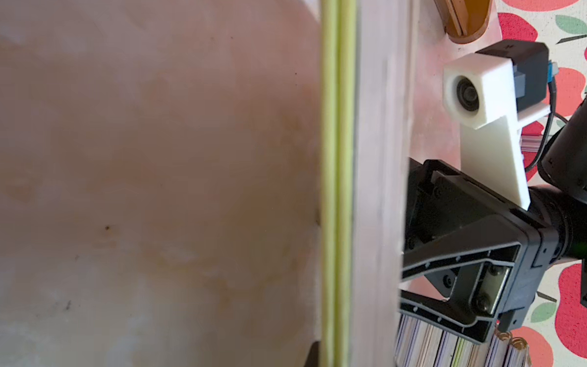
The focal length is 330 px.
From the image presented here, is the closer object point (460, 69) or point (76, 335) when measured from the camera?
point (76, 335)

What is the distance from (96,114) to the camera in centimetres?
12.2

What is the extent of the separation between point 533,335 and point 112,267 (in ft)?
2.978

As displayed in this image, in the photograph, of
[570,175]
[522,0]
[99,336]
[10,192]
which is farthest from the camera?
[522,0]

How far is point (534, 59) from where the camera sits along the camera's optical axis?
0.151 metres

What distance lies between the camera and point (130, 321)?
140 mm

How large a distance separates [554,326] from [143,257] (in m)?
0.902

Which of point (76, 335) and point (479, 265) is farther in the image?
point (479, 265)

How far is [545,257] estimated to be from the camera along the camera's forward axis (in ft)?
0.521

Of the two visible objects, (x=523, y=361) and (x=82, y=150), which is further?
(x=523, y=361)

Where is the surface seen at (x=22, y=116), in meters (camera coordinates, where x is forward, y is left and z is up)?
(0.110, 0.079, 0.019)

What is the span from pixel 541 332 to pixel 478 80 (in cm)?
83.1

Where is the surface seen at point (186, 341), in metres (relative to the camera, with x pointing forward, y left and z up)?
(0.159, 0.046, -0.066)

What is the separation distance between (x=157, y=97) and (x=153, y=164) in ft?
0.081

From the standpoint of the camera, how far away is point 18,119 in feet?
0.359

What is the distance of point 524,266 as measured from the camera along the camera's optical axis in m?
0.151

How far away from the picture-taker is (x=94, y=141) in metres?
0.123

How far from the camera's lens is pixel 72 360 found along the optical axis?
12.7cm

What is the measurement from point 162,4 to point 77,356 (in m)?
0.121

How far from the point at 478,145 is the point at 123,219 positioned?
0.184 m

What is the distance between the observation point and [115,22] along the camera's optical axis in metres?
0.119

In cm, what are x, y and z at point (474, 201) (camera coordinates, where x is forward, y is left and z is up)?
(17.7, -10.5, -1.0)

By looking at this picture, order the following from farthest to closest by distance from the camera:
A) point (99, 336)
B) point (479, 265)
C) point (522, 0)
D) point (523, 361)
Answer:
point (522, 0) > point (523, 361) > point (479, 265) > point (99, 336)
